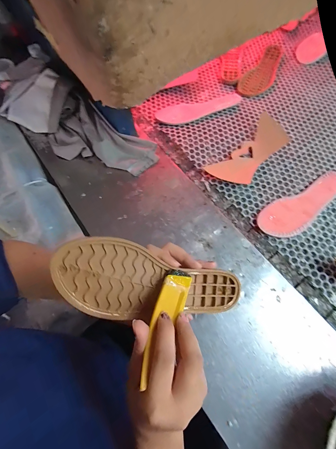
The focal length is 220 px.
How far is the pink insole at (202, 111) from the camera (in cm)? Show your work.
Endpoints: (156, 119), (240, 102)
True span ≈ 23.3 cm
Span in pixels = √((240 - 156)² + (119 - 102)²) = 86 px
Distance = focal length · true span / span in pixels = 220 · 23.3 / 86 = 59.6 cm
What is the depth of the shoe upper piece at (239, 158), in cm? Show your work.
Endpoints: (220, 179), (280, 125)
True span ≈ 19.4 cm
Span in pixels = √((280 - 220)² + (179 - 125)²) = 81 px
Distance = focal length · true span / span in pixels = 220 · 19.4 / 81 = 52.7 cm
